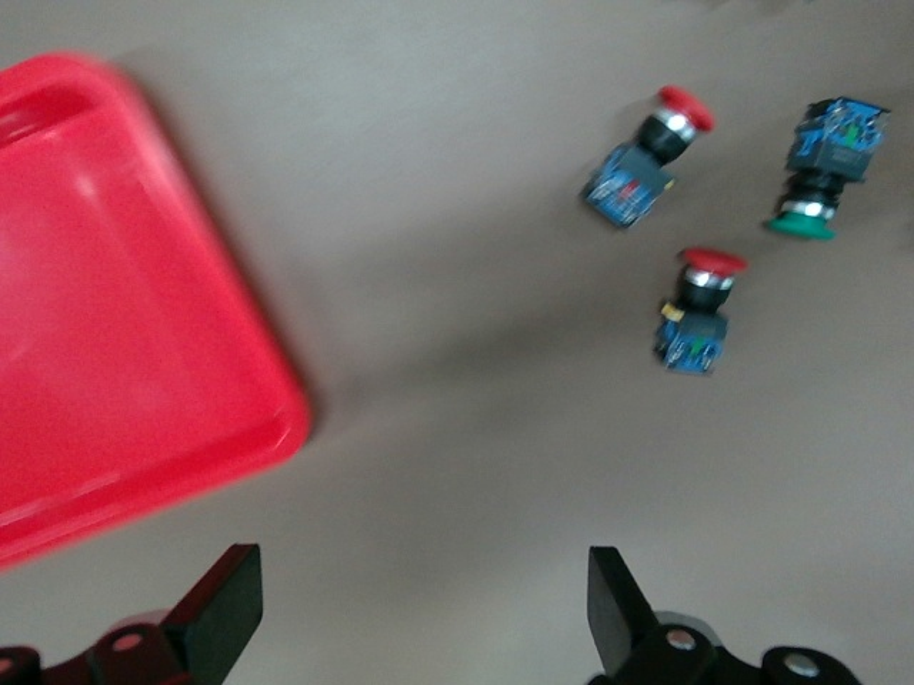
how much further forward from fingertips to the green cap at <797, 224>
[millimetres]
183

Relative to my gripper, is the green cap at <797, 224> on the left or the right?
right

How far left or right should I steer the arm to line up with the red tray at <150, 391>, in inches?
8.1 left

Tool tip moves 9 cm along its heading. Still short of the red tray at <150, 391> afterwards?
Yes

